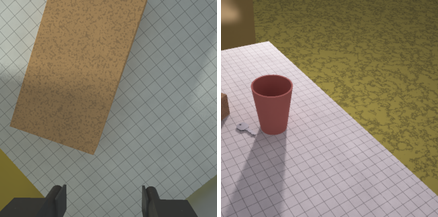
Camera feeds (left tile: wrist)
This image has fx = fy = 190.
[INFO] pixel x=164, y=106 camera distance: 32.8 cm.
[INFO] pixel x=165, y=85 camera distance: 32.5 cm.
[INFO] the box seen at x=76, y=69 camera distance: 28.1 cm.
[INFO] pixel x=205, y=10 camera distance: 31.0 cm.
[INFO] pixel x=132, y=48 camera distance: 32.4 cm.
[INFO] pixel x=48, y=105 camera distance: 28.9 cm.
